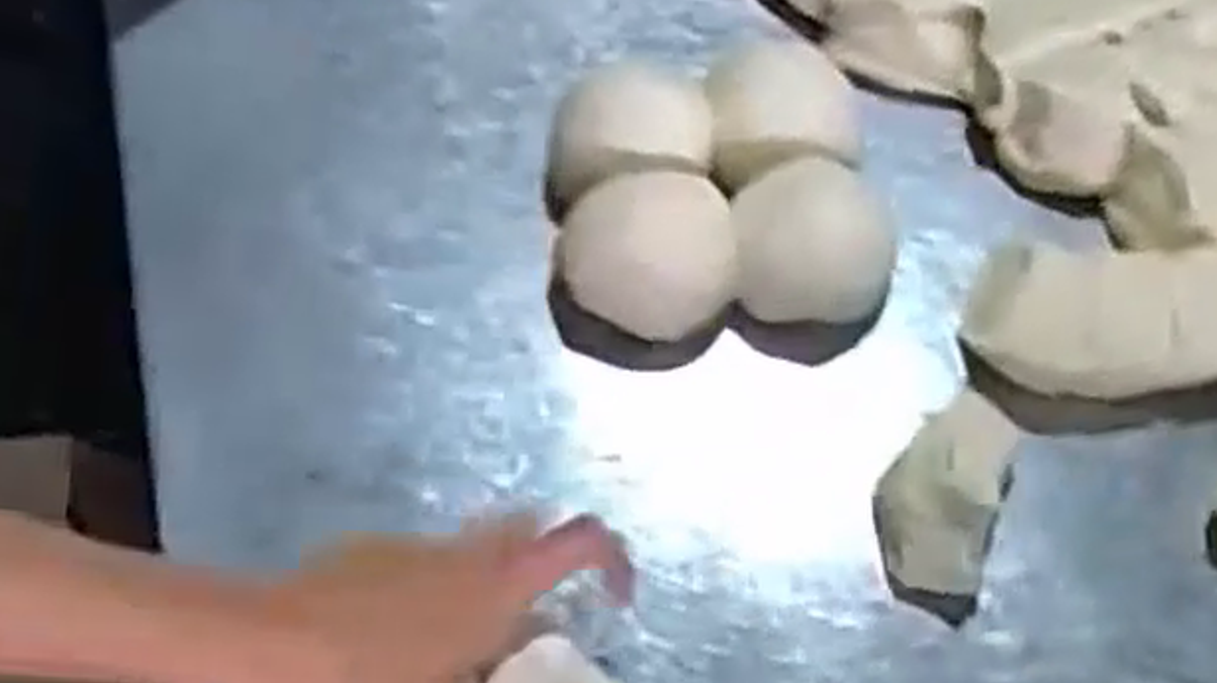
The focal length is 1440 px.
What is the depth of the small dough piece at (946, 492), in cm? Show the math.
Edges: (970, 388), (910, 603)
Actual size ≈ 9.5 cm
Size in pixels = √((970 - 910)² + (603 - 388)²) = 223 px
Distance from the camera = focal length · actual size / size in pixels = 1440 · 9.5 / 223 = 61.3 cm
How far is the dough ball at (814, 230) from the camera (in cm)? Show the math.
Edges: (816, 155), (816, 325)
Actual size ≈ 8.0 cm
Size in pixels = 325 - 155 = 170 px
Distance from the camera = focal length · actual size / size in pixels = 1440 · 8.0 / 170 = 67.8 cm
